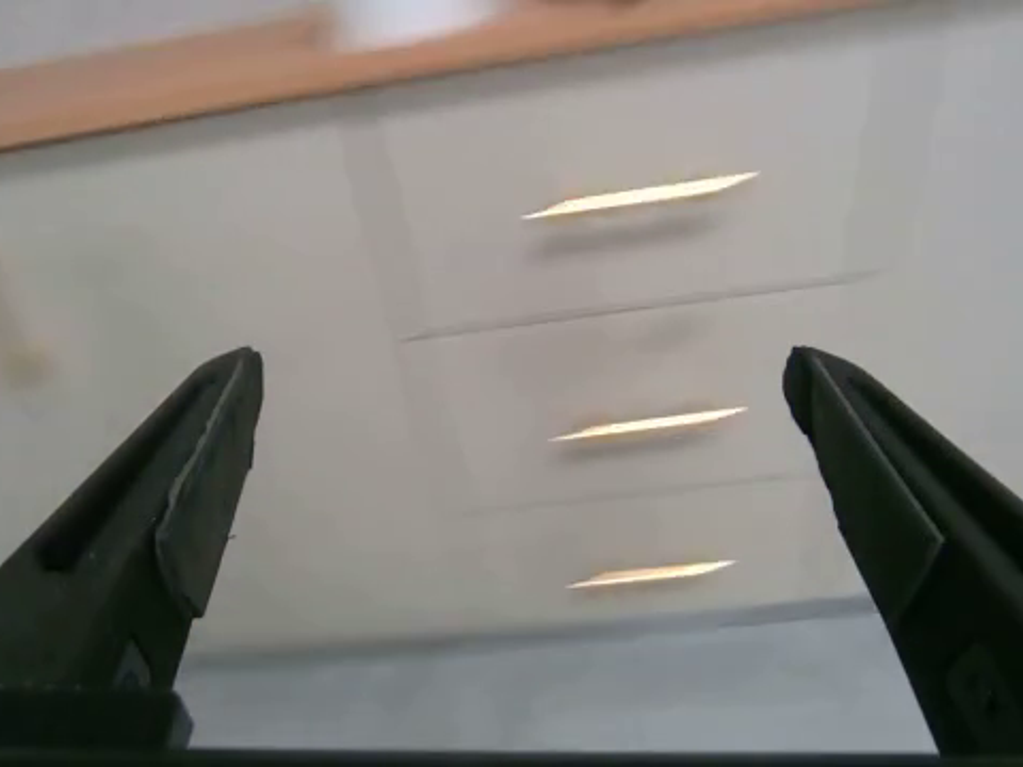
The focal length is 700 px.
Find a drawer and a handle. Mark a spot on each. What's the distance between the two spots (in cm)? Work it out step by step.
Drawer: pixel (785, 105), depth ≈ 48.8 cm
Handle: pixel (672, 192), depth ≈ 52.3 cm
Offset across the image ≈ 8.8 cm
Depth offset = 52.3 − 48.8 = 3.5 cm
Distance = √(offset across the image² + depth offset²) = √(8.8² + 3.5²) = 9.5 cm
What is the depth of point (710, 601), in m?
0.814
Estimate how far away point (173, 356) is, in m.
0.630
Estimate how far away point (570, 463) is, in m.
0.689
